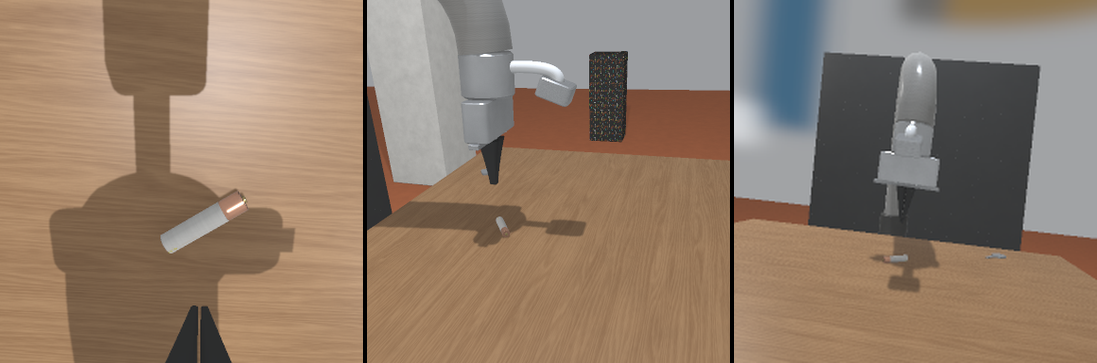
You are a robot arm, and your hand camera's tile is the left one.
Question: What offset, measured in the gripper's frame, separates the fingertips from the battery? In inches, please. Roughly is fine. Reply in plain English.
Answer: 0 inches to the right, 0 inches up and 2 inches forward in the gripper frame.

